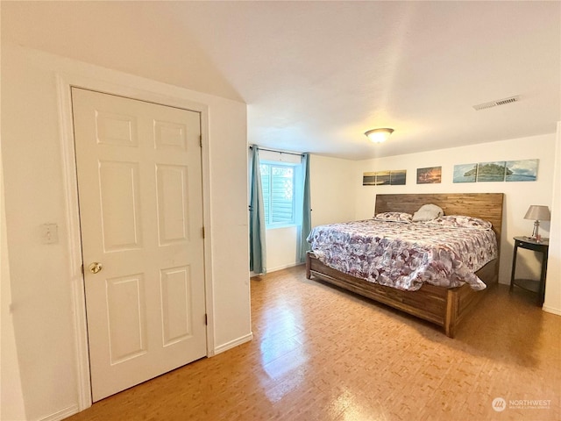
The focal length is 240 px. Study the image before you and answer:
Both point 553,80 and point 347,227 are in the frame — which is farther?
point 347,227

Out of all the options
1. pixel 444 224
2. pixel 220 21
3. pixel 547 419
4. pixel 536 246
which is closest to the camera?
pixel 220 21

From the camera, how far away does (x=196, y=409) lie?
1.49m

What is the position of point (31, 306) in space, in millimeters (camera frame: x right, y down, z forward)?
(-1398, 540, 1329)

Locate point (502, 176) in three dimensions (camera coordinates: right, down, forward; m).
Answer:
(3.28, -0.50, 3.49)

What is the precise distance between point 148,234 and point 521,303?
4.18 metres

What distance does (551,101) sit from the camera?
1985mm

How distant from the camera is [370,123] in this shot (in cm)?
258

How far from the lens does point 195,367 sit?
1.86m

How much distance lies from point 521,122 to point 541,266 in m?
1.99

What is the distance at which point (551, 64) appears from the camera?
1.43 meters

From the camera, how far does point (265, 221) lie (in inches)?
155

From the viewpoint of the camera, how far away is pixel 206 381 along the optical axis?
1716 millimetres

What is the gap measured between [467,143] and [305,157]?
8.28 ft

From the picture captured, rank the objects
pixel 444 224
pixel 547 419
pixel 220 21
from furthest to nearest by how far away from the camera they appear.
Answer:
pixel 444 224, pixel 547 419, pixel 220 21

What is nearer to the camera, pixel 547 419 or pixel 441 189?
pixel 547 419

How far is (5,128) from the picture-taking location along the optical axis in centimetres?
123

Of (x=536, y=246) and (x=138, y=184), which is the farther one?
(x=536, y=246)

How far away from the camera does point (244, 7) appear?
992 mm

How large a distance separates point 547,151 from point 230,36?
13.9 ft

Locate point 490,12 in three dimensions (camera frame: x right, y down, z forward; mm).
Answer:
(913, -859, 1027)

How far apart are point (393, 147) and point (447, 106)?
188 centimetres

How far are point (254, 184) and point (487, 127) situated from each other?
3020 millimetres
